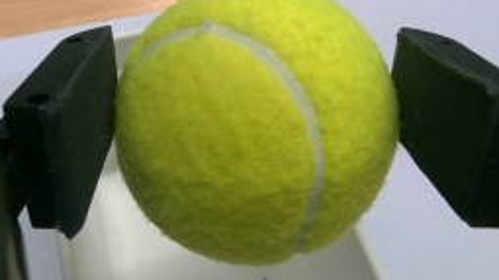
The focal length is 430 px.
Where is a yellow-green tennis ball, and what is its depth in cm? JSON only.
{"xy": [257, 98], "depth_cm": 8.2}
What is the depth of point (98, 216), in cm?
23.2
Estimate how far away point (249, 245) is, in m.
0.092
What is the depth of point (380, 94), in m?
0.094
